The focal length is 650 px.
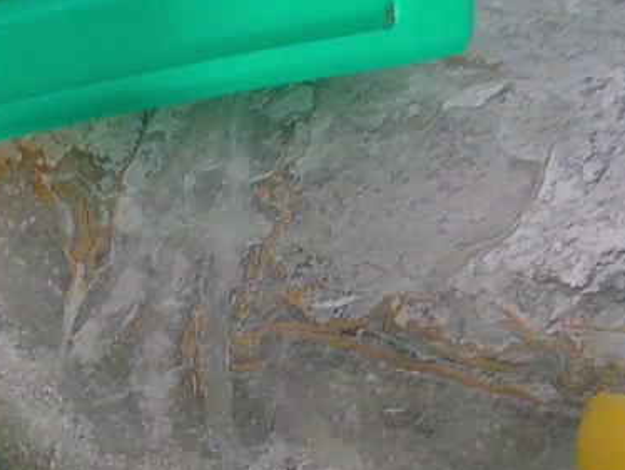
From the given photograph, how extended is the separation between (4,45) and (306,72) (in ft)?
0.20

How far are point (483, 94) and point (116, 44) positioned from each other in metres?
0.09

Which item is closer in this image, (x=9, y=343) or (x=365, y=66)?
(x=365, y=66)

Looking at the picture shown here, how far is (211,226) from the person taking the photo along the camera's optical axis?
0.16m

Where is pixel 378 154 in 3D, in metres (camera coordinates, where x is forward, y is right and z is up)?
(0.156, 0.015, 0.019)

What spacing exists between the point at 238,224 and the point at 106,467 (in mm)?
64

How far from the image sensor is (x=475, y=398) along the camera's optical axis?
0.476 ft

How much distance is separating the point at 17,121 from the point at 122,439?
0.250 feet

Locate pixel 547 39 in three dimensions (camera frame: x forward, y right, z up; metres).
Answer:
(0.156, 0.055, 0.046)

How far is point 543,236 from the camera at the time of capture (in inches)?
5.86

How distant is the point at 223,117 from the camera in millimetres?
161

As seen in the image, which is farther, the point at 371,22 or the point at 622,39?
the point at 622,39

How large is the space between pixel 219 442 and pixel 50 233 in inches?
2.62

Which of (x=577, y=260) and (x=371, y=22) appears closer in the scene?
(x=371, y=22)

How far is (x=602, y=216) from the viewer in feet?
0.49

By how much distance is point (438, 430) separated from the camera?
0.14 metres

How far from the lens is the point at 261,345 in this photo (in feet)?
0.50

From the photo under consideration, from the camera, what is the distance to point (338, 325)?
0.494 feet

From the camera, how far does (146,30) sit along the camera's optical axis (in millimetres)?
124

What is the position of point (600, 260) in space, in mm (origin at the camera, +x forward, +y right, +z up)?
(147, 62, -5)

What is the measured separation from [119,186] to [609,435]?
0.388 ft
